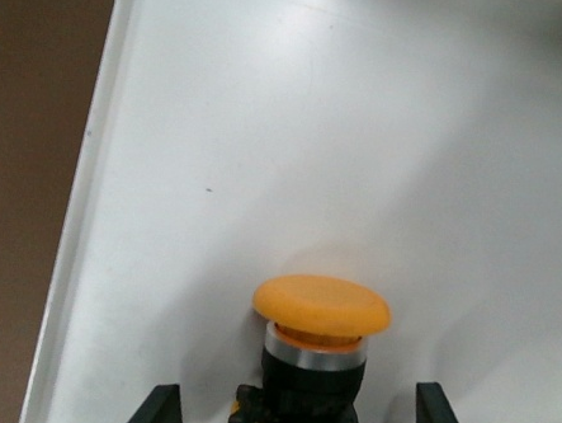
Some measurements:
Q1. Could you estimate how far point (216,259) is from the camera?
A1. Point (216,259) sits about 161 mm away.

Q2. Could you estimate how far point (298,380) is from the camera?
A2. Point (298,380) sits about 132 mm away.

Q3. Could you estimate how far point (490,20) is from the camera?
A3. Point (490,20) sits about 150 mm away.

